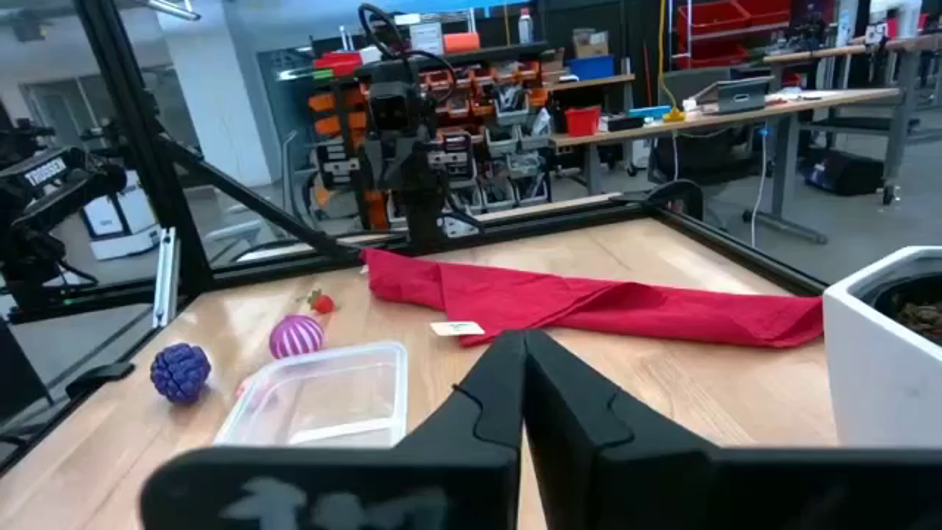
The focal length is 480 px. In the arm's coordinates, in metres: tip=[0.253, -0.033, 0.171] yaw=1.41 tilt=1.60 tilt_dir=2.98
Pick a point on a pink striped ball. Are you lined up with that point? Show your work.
Pink striped ball: at (296, 339)
Where the gripper would land, going straight down: below the picture
Gap right in the picture ≈ -0.207 m
Gap up in the picture ≈ 0.322 m
Picture right, in the arm's axes = (cos(yaw), sin(yaw)) = (cos(1.41), sin(1.41)) = (0.160, 0.987)
Picture up, in the arm's axes = (-sin(yaw), cos(yaw)) = (-0.987, 0.160)
Move = gap right · picture right + gap up · picture up = -0.207 · (0.160, 0.987) + 0.322 · (-0.987, 0.160) = (-0.351, -0.153) m
New position = tip + move = (0.253, -0.033) + (-0.351, -0.153) = (-0.098, -0.186) m
Length of the move = √((-0.351)² + (-0.153)²) = 0.383 m
Lined up (within 0.02 m)? 0.383 ≥ 0.02, so no
